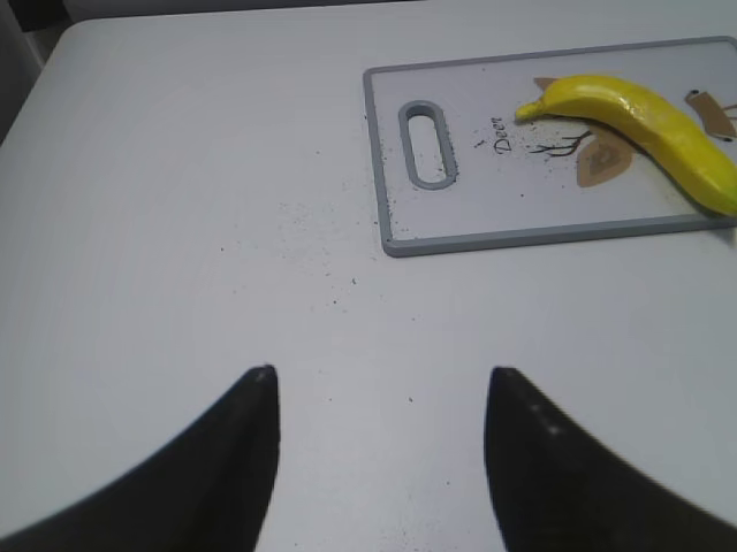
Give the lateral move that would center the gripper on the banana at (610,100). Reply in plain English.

The lateral shift required before the jaws line up with the banana at (610,100) is 188 mm right.

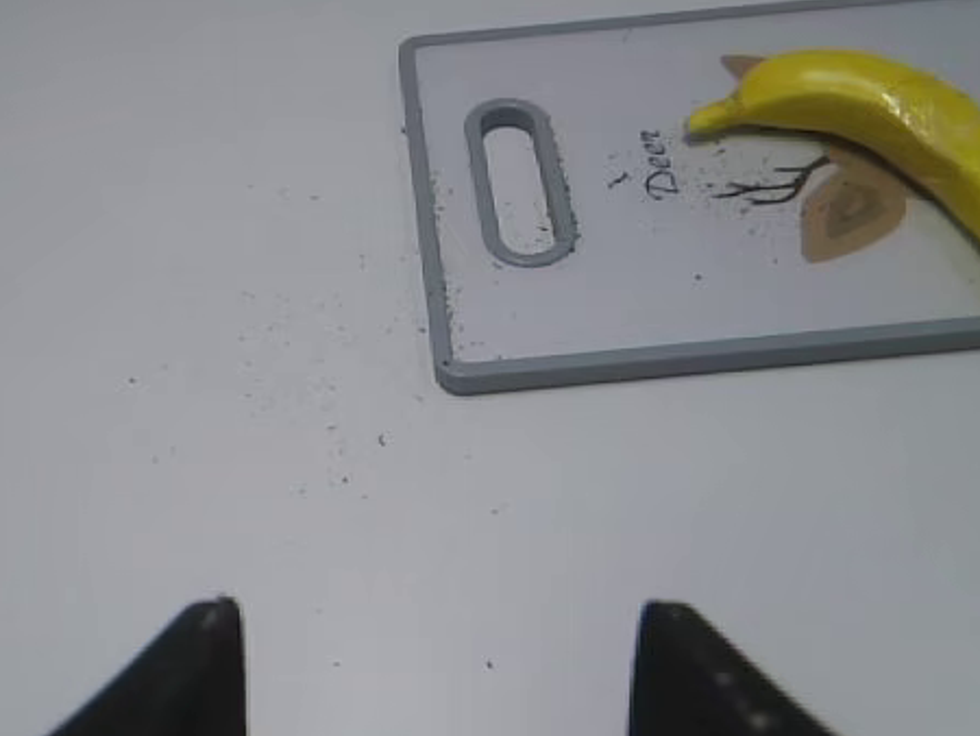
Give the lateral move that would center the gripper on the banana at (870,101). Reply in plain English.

The lateral shift required before the jaws line up with the banana at (870,101) is 188 mm right.

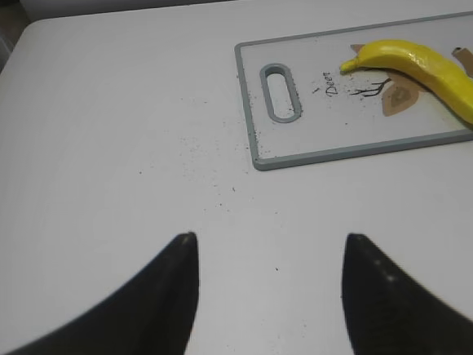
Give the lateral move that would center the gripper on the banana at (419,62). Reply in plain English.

The lateral shift required before the jaws line up with the banana at (419,62) is 177 mm right.

